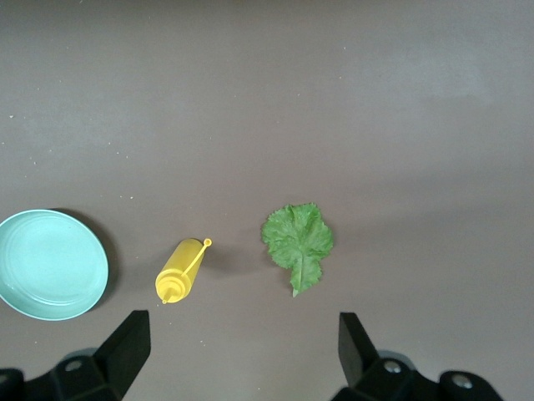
### If the photo were rotated 180 degrees, would the yellow squeeze bottle at x=175, y=280 be to the left or right of the crinkled green lettuce leaf at x=297, y=237?
A) right B) left
A) right

### If this photo were flipped horizontally, left to right, would the crinkled green lettuce leaf at x=297, y=237 be on the right or left side of the yellow squeeze bottle at x=175, y=280?
A) left B) right
A) left

